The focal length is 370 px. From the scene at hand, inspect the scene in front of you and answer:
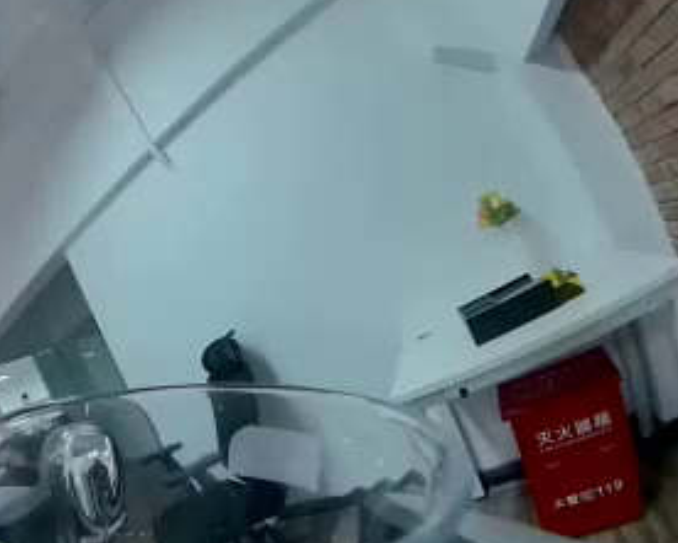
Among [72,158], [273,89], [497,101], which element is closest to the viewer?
[497,101]

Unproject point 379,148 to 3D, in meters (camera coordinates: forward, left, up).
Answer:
(1.472, -0.168, 0.472)

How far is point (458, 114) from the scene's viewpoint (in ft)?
4.568

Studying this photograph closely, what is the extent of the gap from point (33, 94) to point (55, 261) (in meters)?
1.184

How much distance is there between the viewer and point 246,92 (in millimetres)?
1559

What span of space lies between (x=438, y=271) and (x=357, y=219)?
1.204ft

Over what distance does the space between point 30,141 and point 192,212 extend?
4.737 feet

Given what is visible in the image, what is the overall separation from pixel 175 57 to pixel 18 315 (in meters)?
2.562

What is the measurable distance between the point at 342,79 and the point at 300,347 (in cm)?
113.8

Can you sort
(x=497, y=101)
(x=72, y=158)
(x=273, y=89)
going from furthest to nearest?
1. (x=72, y=158)
2. (x=273, y=89)
3. (x=497, y=101)

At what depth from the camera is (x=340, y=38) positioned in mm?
1447

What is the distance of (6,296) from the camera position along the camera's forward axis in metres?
2.111

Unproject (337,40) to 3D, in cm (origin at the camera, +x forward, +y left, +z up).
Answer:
(145.1, -4.3, 94.1)

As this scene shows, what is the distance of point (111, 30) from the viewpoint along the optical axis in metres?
1.606

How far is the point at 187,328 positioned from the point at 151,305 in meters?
0.266

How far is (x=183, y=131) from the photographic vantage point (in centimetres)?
165.3

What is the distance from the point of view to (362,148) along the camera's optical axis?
4.875ft

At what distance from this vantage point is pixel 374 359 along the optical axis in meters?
1.566

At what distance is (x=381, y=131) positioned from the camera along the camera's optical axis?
1462 mm

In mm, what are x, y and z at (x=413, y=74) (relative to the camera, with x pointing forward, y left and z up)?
(1407, -315, 740)

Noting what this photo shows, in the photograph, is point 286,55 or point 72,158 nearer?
point 286,55

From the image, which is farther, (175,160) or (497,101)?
(175,160)

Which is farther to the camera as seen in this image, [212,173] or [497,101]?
[212,173]
